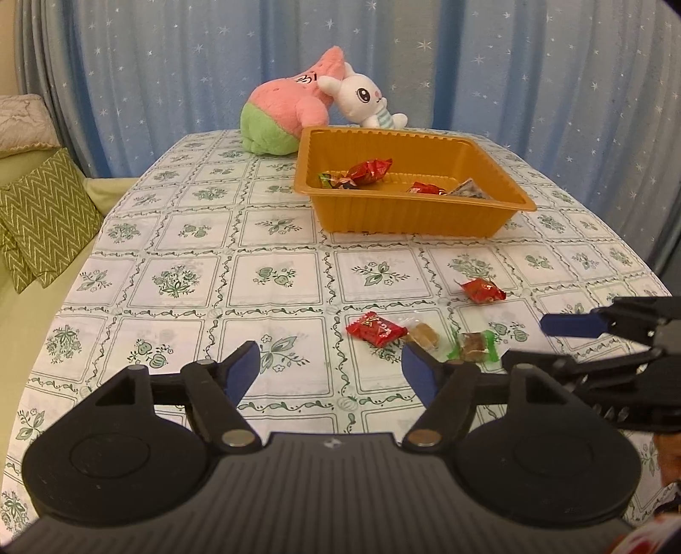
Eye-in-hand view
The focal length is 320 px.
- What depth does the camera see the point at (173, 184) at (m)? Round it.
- That's 0.44m.
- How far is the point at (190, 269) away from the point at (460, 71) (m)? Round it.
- I'd say 0.83m.
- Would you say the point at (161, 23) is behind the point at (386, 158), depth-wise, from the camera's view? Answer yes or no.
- yes
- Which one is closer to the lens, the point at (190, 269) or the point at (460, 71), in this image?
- Pretty sure it's the point at (190, 269).
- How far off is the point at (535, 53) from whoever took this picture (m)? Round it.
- Around 0.61m.
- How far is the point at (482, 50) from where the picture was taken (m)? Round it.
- Somewhere near 0.63m.
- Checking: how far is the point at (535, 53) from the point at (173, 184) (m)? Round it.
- I'd say 0.98m.
